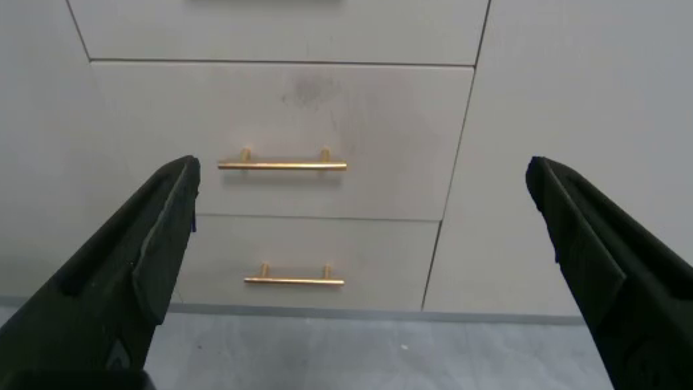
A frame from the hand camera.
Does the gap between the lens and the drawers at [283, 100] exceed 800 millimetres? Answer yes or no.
No

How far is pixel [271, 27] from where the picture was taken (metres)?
0.427 metres

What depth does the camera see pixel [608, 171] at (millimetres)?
560 millimetres

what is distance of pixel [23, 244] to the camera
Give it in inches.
27.6 inches

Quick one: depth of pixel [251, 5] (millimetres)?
413 millimetres

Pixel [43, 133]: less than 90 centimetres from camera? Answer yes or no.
Yes

